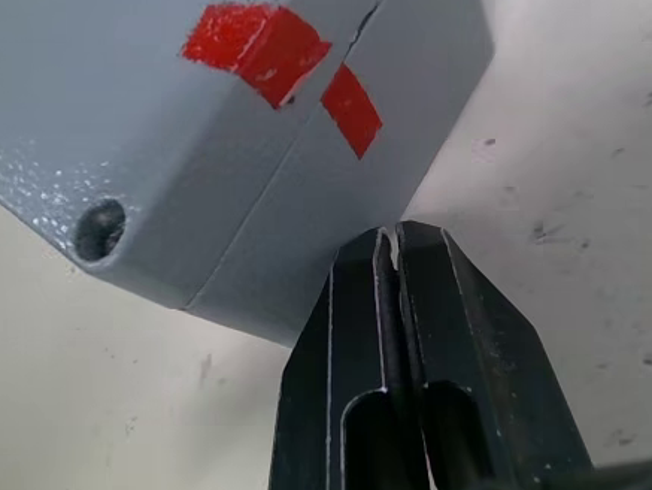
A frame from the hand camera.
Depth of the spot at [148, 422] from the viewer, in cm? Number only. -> 12.7
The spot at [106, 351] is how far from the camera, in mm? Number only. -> 136
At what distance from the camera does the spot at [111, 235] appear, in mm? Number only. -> 69
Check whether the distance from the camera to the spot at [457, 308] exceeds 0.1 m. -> No
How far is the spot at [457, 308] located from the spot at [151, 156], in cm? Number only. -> 4.0
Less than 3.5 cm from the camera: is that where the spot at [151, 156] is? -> No
